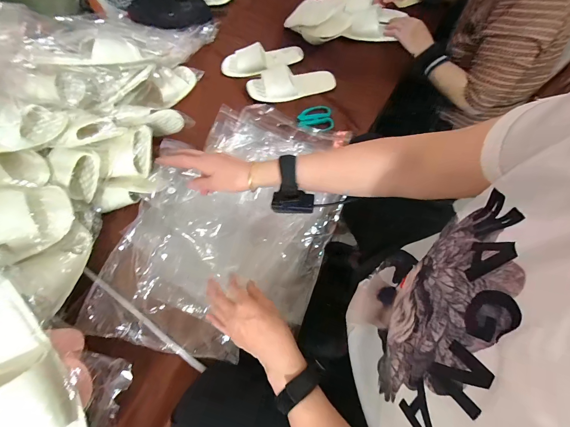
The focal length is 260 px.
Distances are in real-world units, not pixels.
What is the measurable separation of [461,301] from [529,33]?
2.239 feet

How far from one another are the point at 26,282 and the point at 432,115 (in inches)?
41.23

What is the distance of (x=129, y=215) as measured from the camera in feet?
1.877

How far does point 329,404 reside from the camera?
32.0cm

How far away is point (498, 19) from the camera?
584 millimetres

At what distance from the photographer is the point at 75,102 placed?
19.42 inches

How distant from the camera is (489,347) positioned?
20.0 centimetres

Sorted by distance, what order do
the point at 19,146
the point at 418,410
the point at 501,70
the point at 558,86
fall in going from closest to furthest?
the point at 418,410
the point at 19,146
the point at 501,70
the point at 558,86

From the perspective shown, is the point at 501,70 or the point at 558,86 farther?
the point at 558,86

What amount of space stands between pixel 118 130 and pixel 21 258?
0.877 ft

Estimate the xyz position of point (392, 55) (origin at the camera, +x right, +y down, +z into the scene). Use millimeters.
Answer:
(326, -481, 799)

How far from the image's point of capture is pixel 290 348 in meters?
0.337

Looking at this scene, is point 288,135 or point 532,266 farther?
point 288,135

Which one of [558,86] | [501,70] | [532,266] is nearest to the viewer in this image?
[532,266]

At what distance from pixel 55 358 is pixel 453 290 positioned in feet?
1.578

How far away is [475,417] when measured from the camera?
0.182m

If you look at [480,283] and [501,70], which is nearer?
[480,283]

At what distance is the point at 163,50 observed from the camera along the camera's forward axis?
732mm

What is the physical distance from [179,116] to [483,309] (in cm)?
61.1

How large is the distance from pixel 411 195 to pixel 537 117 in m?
0.158

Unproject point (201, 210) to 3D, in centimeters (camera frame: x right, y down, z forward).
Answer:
(-17.0, -0.7, 53.8)

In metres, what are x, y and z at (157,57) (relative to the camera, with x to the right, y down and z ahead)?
(-0.284, -0.348, 0.586)

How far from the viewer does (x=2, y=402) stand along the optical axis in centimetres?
28.8
